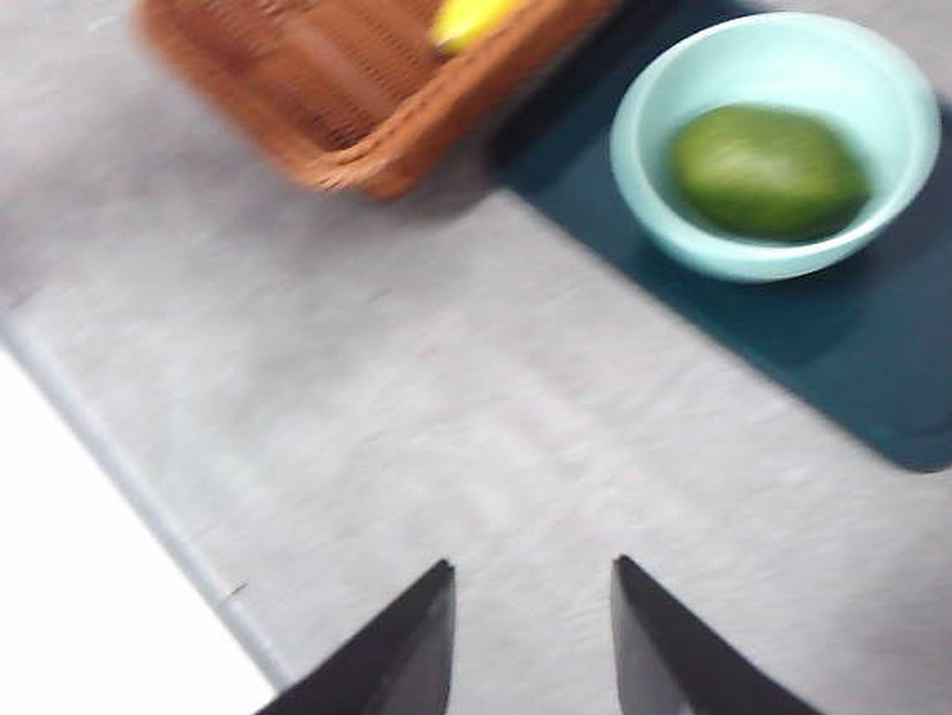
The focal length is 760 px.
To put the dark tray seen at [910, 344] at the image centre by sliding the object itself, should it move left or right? left
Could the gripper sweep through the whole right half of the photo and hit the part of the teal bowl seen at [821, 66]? yes
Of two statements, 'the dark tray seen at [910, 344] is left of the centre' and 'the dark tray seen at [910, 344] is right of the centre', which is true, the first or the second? the second
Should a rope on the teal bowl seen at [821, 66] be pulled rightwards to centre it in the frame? no
